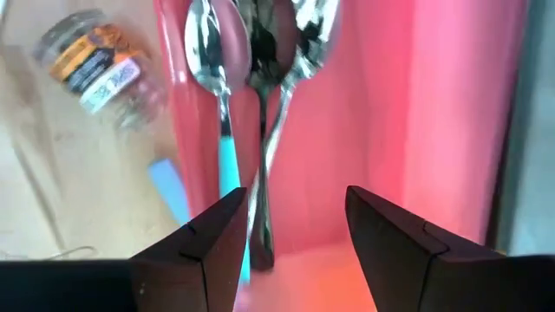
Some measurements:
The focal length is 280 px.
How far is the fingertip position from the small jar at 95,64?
Right now, the small jar at 95,64 is 115 mm from the gripper tips.
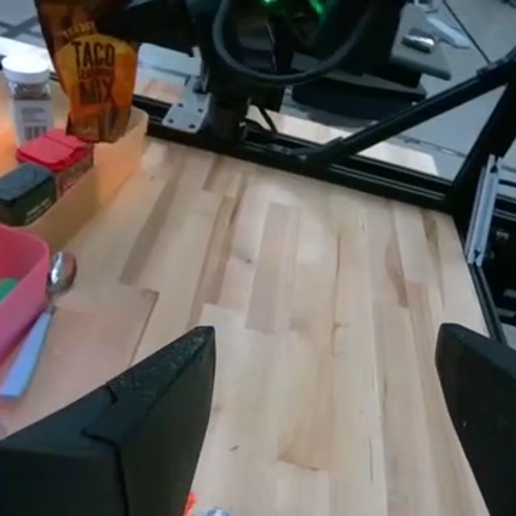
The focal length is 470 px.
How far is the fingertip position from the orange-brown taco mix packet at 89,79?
Right now, the orange-brown taco mix packet at 89,79 is 367 mm from the gripper tips.
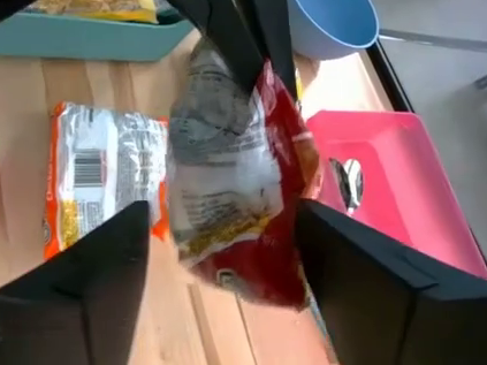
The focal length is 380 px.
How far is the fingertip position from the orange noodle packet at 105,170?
Right now, the orange noodle packet at 105,170 is 201 mm from the gripper tips.
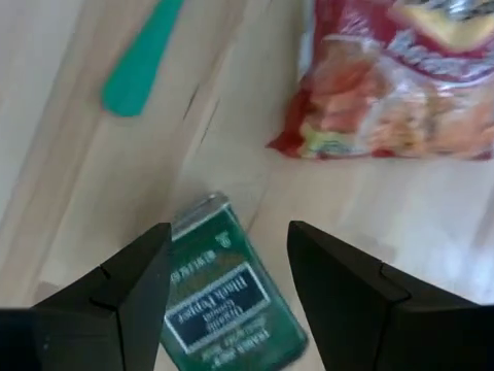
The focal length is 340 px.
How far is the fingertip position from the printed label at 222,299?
Right now, the printed label at 222,299 is 47 mm from the gripper tips.
